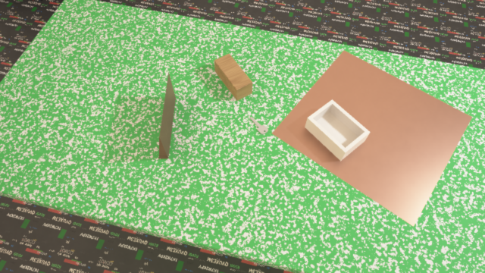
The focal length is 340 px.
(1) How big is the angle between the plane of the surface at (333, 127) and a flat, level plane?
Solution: 0°
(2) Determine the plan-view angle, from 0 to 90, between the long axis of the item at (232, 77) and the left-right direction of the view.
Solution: 58°
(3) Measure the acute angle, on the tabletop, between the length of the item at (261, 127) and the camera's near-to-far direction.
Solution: 38°
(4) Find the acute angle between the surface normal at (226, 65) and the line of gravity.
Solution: 0°
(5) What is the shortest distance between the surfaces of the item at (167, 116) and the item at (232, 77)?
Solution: 11 cm
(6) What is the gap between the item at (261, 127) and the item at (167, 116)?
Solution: 17 cm
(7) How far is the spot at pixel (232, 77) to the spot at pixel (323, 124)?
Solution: 22 cm
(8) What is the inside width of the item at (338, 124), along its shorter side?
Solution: 6 cm
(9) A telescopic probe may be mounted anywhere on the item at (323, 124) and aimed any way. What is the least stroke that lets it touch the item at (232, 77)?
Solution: 14 cm
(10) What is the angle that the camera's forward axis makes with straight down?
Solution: 30°
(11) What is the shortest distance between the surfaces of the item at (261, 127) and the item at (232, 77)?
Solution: 5 cm
